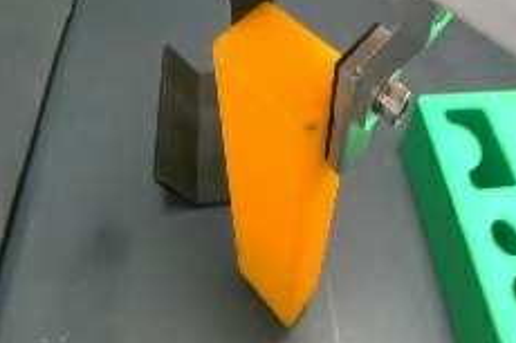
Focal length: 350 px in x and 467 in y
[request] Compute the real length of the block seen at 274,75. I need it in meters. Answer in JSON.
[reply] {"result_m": 0.163}
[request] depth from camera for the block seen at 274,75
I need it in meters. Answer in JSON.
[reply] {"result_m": 0.136}
